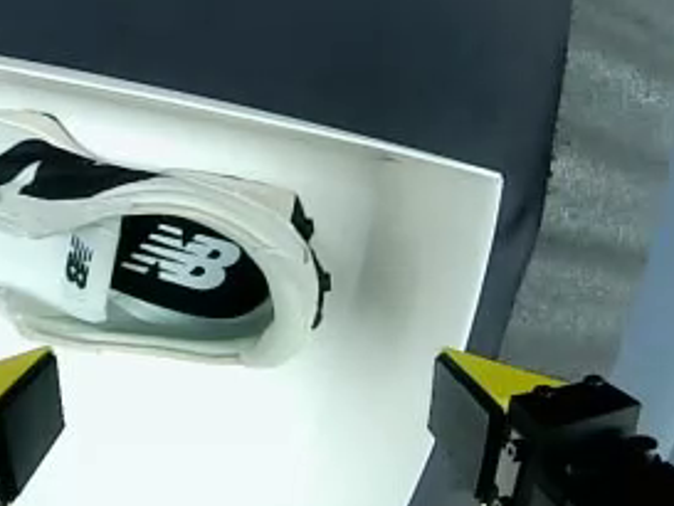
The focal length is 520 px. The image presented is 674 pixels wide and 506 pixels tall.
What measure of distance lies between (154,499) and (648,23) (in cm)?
51.8

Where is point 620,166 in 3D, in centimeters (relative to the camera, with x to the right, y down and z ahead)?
(21.8, -5.5, 35.1)

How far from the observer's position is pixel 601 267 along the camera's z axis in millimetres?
365

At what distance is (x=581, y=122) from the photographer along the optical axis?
1.101ft

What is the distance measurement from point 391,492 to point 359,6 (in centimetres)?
26.6

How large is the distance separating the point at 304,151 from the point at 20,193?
0.162 m

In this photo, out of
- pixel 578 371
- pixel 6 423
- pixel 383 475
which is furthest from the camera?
pixel 578 371

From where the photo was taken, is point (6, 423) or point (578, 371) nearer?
point (6, 423)

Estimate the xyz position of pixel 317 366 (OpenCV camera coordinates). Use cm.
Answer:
(-1.1, 7.4, 33.3)

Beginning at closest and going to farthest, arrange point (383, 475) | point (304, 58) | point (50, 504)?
point (383, 475) → point (304, 58) → point (50, 504)

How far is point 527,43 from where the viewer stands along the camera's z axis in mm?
316

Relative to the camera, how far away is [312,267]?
217 millimetres

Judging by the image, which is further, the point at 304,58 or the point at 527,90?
the point at 527,90

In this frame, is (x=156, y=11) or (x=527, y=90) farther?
(x=527, y=90)

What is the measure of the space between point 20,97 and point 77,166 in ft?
0.305

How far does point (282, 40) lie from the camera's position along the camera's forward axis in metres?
0.288

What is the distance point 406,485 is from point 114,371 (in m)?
0.201

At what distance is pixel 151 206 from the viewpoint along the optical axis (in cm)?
21.3

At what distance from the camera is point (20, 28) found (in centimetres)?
25.5

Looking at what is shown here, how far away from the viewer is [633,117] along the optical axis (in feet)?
1.136

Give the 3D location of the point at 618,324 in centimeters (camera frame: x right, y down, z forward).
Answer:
(23.2, 6.7, 38.2)

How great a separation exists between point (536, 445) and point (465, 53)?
287mm

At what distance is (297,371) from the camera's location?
1.086 ft
